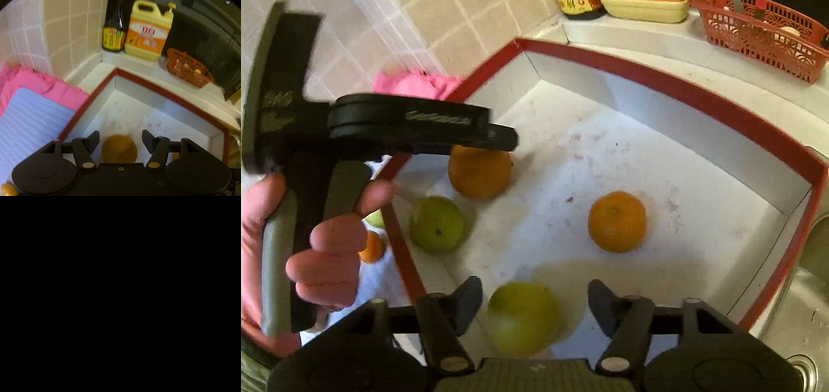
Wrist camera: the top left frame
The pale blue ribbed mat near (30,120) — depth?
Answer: It's 7.3 in away.
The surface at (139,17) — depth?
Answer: It's 10.9 in away.
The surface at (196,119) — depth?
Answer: It's 8.0 in away.
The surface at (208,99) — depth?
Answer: It's 15.2 in away.
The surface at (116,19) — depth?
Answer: It's 11.8 in away.
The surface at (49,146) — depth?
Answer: It's 3.0 in away.
